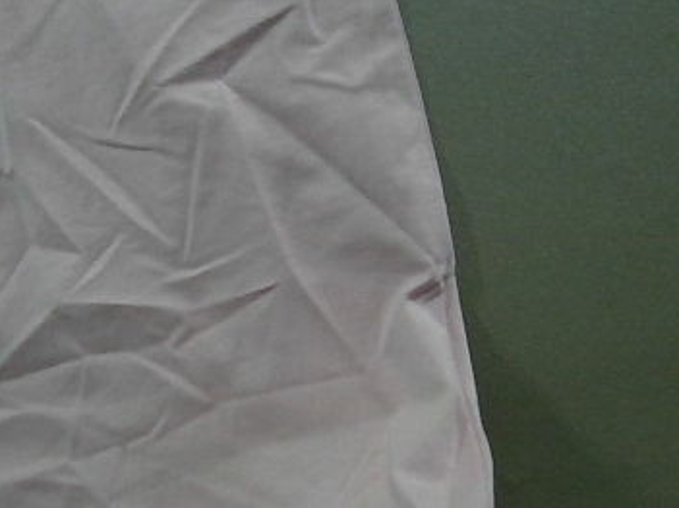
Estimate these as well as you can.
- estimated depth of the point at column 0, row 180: 241 millimeters.
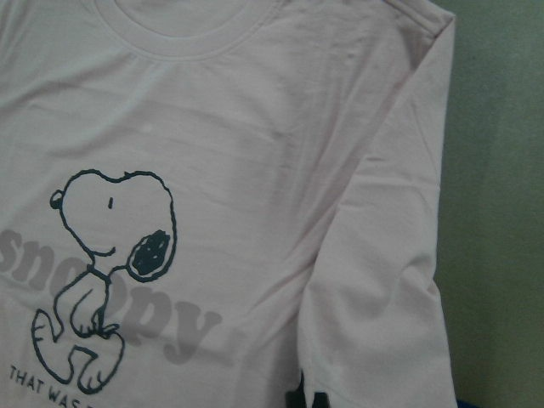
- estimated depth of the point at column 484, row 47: 239 millimeters.
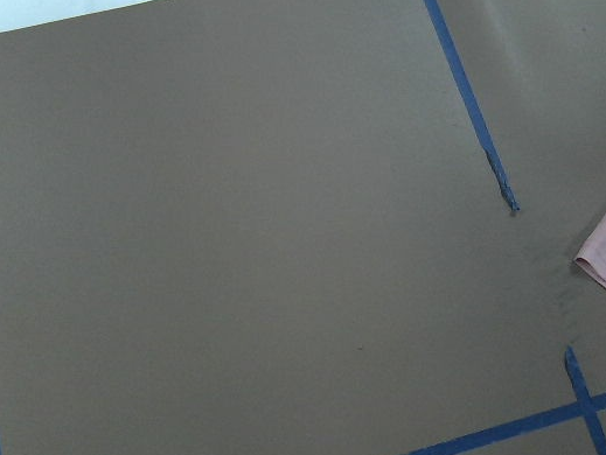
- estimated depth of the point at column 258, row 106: 437 millimeters.
